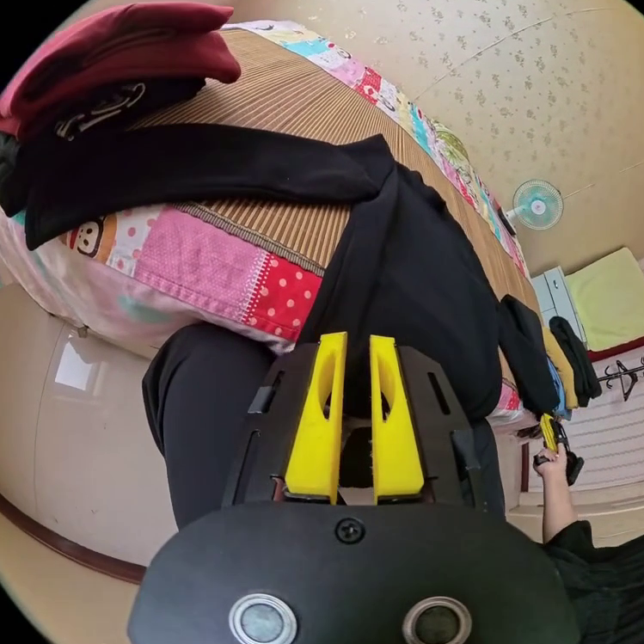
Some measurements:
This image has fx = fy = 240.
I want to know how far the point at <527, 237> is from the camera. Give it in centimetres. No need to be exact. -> 174 cm
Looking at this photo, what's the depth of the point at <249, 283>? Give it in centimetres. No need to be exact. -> 26 cm
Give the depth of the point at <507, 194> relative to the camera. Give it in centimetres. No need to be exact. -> 149 cm
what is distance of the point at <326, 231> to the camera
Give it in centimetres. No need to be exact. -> 33 cm
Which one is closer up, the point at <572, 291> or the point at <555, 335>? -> The point at <555, 335>
